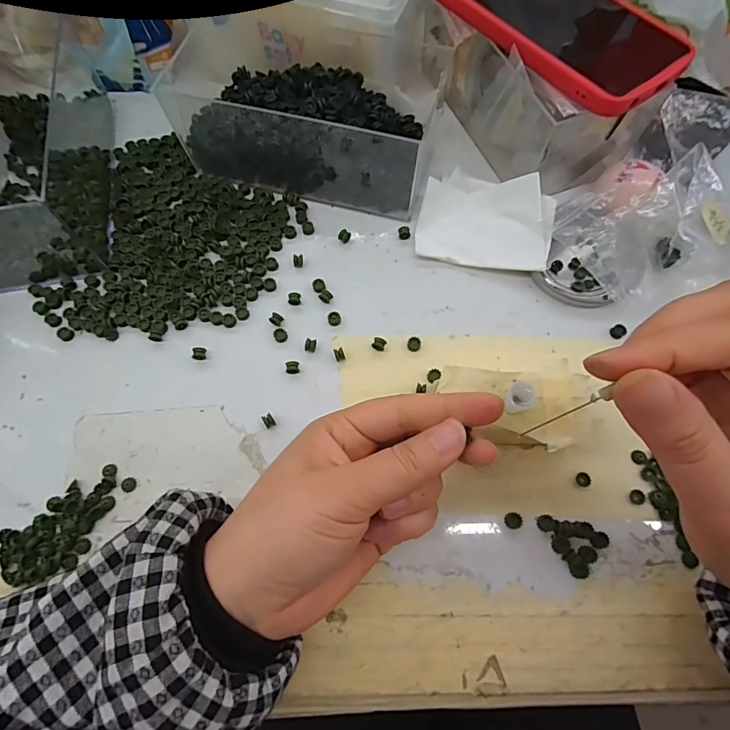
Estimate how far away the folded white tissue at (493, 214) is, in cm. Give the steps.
Edge pixels: (416, 220), (553, 220)
True size ≈ 9.6 cm
Apparent size = 553 - 416 = 137 px
Focal length ≈ 430 px
Depth = focal length * true size / apparent size = 430 * 9.6 / 137 = 30.1 cm
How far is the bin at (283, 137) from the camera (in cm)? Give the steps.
Edge pixels: (158, 82), (417, 201)
True size ≈ 20.9 cm
Apparent size = sqrt((417 - 158)^2 + (201 - 82)^2) = 285 px
Depth = focal length * true size / apparent size = 430 * 20.9 / 285 = 31.5 cm
